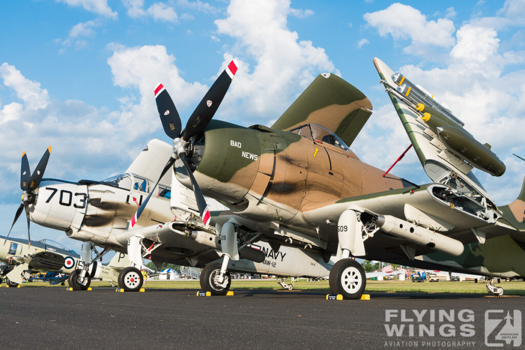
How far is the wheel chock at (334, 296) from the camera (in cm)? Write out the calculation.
Edges: (325, 297), (343, 297)
Real span: about 35.2 cm
Span in the image = 343 - 325 = 18 px
Focal length: about 430 px
Distance = focal length * real span / span in the image = 430 * 35.2 / 18 = 840.9 cm
